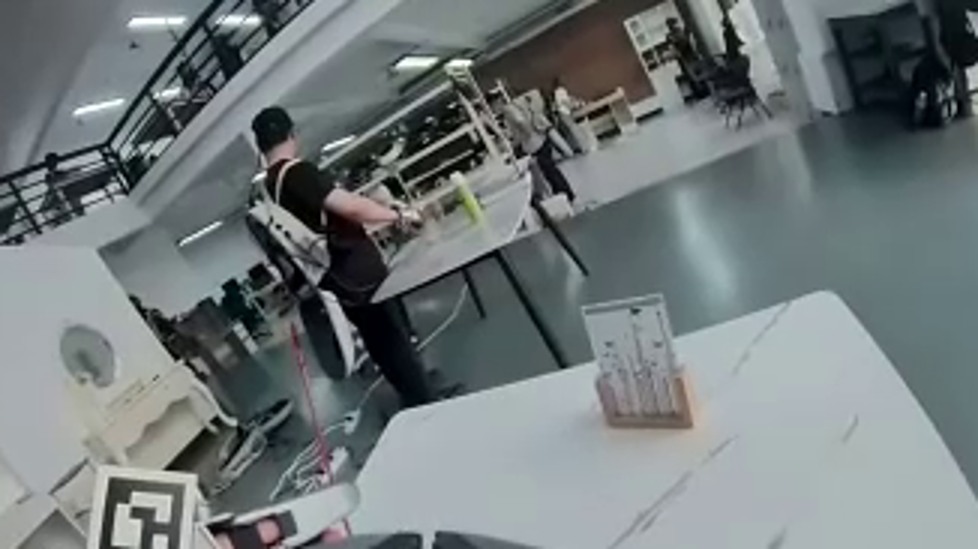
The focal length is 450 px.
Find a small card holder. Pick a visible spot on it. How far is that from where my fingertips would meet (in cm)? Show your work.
Where the fingertips would meet: at (410, 530), depth ≈ 10.7 cm
Small card holder: at (637, 364), depth ≈ 46.3 cm
Ahead = object depth - fingertip depth = 46.3 - 10.7 = 35.6 cm
Right of the fingertips ≈ 22.1 cm
Down from the fingertips ≈ -0.2 cm
Straight-line distance = √(ahead² + right² + down²) = √(35.6² + 22.1² + (-0.2)²) = 41.9 cm
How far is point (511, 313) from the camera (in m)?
2.818
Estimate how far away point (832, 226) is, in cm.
169.2
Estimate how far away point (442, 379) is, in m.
2.520
